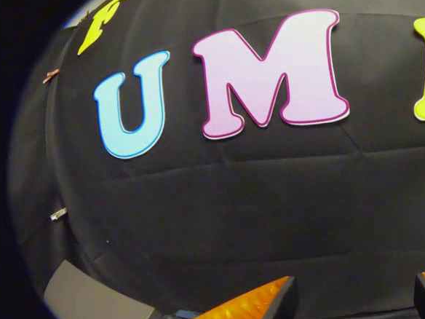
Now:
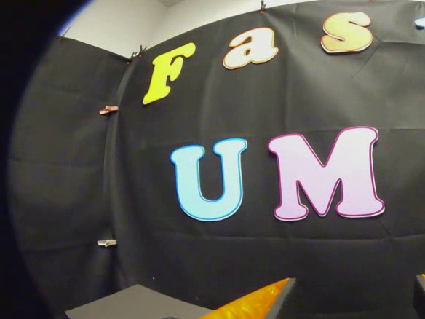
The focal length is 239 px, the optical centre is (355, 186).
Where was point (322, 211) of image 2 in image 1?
[262, 120]
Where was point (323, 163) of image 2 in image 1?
[261, 56]
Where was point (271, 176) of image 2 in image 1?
[196, 85]
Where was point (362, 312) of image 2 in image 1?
[328, 256]
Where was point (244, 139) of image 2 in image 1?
[166, 51]
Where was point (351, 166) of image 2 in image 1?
[301, 56]
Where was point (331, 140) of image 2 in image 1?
[273, 28]
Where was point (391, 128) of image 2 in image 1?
[359, 12]
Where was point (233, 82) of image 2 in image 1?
[164, 2]
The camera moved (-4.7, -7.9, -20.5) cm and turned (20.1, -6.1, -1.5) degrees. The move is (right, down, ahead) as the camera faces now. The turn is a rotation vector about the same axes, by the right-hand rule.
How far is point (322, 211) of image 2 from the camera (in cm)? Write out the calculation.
In image 1: (262, 120)
Lens distortion: too large to triangulate
Depth ≈ 73.9 cm
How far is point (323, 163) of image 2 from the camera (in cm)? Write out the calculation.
In image 1: (261, 56)
Lens distortion: too large to triangulate
Depth ≈ 73.7 cm
